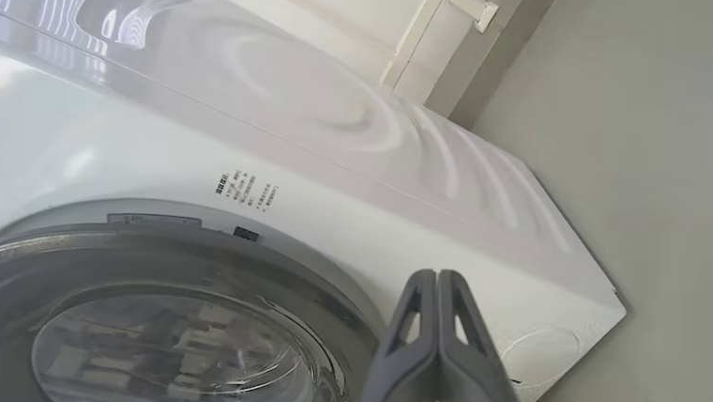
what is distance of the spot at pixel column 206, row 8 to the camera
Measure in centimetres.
65.2 centimetres
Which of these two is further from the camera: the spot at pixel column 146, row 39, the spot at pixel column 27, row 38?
the spot at pixel column 146, row 39
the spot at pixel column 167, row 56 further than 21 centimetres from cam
yes
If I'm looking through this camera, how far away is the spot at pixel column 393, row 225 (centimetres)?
43.6 centimetres
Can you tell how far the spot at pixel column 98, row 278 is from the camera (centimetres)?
41.6 centimetres
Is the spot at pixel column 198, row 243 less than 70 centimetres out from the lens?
yes
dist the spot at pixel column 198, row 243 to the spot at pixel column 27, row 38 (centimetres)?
19.6 centimetres
